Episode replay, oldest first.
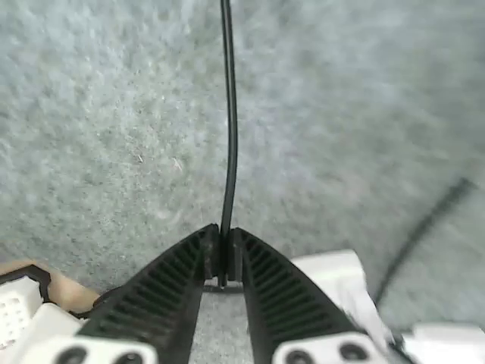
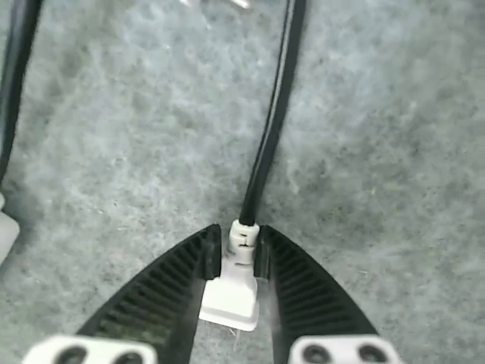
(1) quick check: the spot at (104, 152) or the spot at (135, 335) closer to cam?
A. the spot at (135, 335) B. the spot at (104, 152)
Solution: A
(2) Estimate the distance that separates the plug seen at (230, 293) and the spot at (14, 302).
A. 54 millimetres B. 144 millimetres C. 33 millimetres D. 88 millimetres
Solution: D
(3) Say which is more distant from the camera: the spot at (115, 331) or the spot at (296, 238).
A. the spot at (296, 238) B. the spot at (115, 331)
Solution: A
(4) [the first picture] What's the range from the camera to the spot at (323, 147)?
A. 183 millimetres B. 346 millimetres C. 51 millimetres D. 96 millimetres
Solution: A
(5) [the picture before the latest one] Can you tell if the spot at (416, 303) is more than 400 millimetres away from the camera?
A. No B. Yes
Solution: A
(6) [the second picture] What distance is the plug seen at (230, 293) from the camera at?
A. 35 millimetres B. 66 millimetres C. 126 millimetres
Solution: C
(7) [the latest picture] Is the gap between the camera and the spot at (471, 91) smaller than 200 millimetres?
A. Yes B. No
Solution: A
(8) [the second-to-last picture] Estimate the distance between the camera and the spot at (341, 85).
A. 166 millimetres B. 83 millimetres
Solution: A
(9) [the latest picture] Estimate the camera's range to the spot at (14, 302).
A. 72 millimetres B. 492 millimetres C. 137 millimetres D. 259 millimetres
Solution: C
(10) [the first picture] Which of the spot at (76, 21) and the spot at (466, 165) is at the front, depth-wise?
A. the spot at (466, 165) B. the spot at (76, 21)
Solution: B
